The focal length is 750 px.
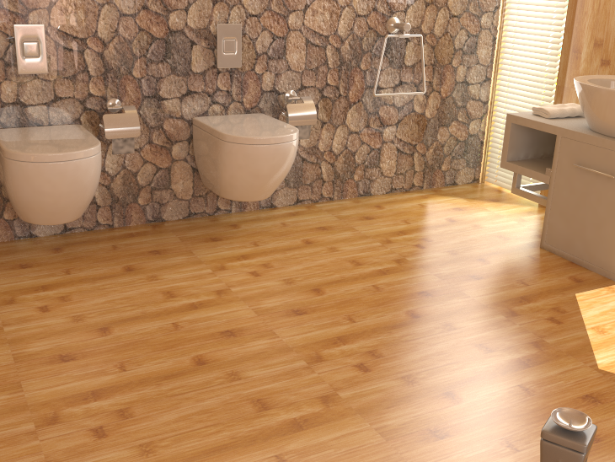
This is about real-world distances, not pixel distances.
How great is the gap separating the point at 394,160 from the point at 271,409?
228 centimetres

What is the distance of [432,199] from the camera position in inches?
164

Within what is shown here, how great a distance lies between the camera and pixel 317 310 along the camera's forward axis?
2.76 meters

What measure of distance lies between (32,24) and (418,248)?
6.28 ft

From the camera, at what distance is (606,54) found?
143 inches

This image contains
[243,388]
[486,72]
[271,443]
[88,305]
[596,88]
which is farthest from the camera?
[486,72]

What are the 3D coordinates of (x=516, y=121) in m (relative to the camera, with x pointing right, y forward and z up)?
(0.98, 3.53, 0.51)

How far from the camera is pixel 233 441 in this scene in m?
1.99

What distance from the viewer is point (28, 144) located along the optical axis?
2879 millimetres

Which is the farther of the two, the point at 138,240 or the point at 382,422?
the point at 138,240

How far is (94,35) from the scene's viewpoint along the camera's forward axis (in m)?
3.19

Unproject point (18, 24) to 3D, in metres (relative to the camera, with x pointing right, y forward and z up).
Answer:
(-1.17, 3.03, 0.84)

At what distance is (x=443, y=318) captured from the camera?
274cm

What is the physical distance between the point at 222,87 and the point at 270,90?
0.25 meters

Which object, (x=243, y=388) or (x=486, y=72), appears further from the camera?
(x=486, y=72)

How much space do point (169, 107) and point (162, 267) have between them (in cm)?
80

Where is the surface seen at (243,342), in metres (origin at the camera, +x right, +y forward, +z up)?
(-0.21, 2.51, -0.38)

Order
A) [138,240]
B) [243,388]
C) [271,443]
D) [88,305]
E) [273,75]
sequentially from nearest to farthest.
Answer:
[271,443] < [243,388] < [88,305] < [138,240] < [273,75]

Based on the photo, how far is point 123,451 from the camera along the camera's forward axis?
1928mm

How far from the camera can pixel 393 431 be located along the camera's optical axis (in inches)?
81.1

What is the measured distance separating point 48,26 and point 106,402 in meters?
1.72

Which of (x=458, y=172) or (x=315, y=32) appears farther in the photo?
(x=458, y=172)

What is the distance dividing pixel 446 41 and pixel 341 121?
2.46 feet
